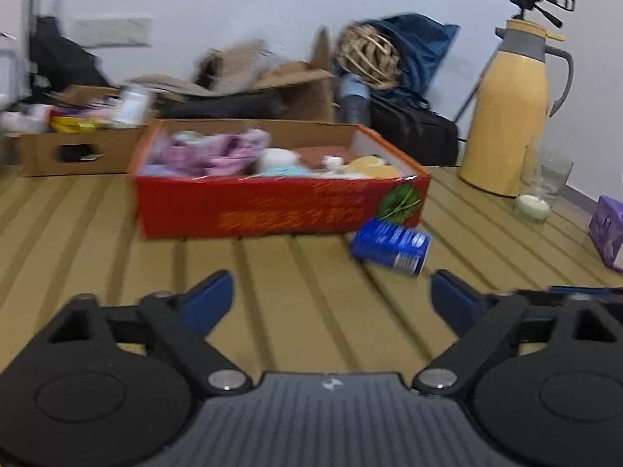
The blue tissue pack: how long? I need it in cm. Just the number.
7.2
What's the 3D distance the red cardboard box at (210, 205) to the blue tissue pack at (398, 248)? I need it in cm. Just the number.
18.4
Now find how far the yellow thermos jug at (510, 115) is from the wicker ball at (366, 52). I need it in cm. Just the number.
55.0
